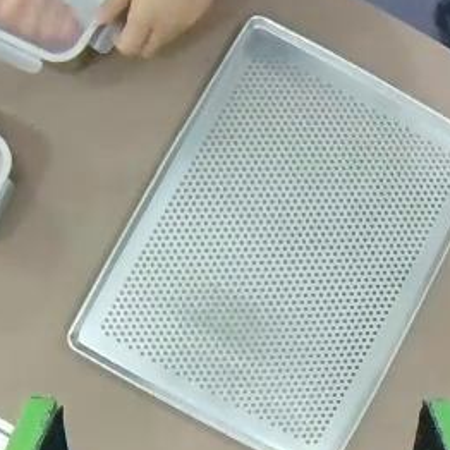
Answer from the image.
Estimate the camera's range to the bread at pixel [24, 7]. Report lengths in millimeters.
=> The depth is 604 millimeters.
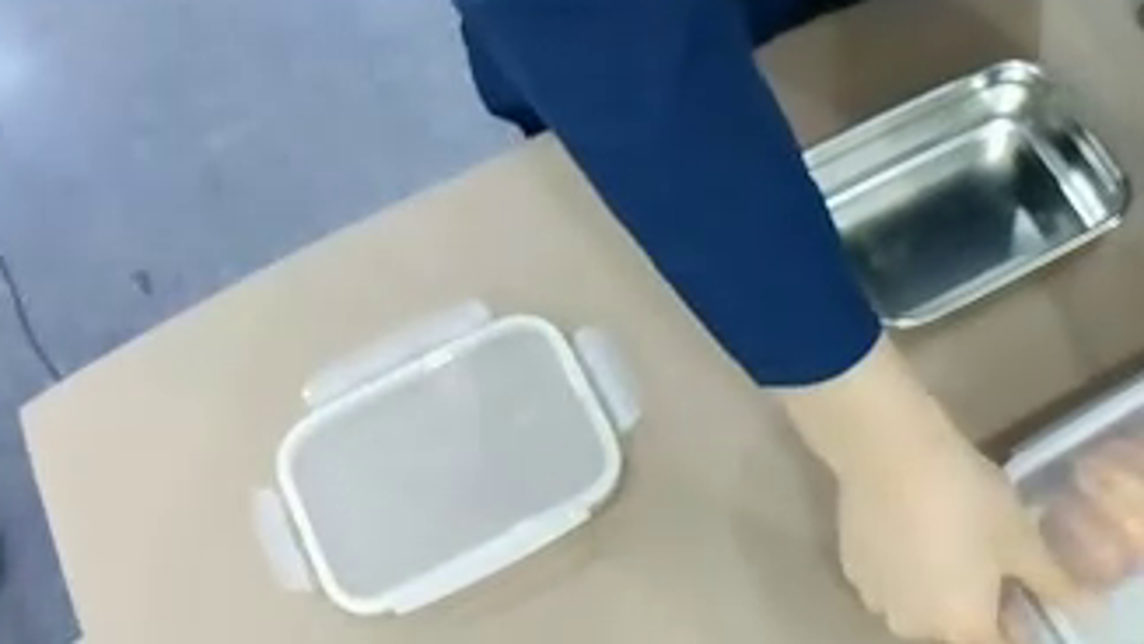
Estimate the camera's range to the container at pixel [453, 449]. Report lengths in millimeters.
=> The depth is 717 millimeters.
